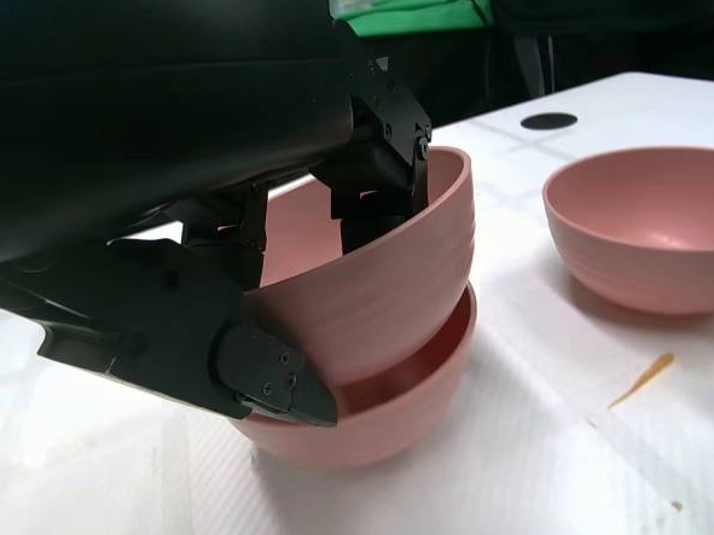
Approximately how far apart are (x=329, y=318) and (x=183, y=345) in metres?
0.042

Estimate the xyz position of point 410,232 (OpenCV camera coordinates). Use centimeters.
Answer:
(1.4, -0.9, 12.4)

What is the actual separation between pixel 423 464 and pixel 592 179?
19.5 centimetres

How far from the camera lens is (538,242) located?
325mm

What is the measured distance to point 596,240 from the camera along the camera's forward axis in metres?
0.222

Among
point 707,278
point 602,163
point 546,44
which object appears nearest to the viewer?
point 707,278

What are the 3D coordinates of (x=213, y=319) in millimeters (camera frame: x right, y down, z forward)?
(-30, 11, 101)

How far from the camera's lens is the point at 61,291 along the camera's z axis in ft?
0.246

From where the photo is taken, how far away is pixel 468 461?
198 mm

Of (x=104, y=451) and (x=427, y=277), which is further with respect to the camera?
(x=104, y=451)

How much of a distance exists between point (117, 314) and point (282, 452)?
0.114 m

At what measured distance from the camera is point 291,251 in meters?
0.224

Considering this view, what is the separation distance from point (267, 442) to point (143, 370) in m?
0.097

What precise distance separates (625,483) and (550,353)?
0.073 meters

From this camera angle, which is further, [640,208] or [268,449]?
[640,208]

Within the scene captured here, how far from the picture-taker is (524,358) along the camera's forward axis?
0.788 feet

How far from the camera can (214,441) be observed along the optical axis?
0.232 metres

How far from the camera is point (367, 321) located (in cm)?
13.1

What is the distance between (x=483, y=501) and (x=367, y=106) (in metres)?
0.153

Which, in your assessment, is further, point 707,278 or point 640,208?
point 640,208

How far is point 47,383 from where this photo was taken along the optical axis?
0.292 meters

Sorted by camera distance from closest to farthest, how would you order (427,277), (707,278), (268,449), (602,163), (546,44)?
(427,277) → (268,449) → (707,278) → (602,163) → (546,44)

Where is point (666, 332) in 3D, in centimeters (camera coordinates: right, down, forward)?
(15.5, 3.3, 23.7)
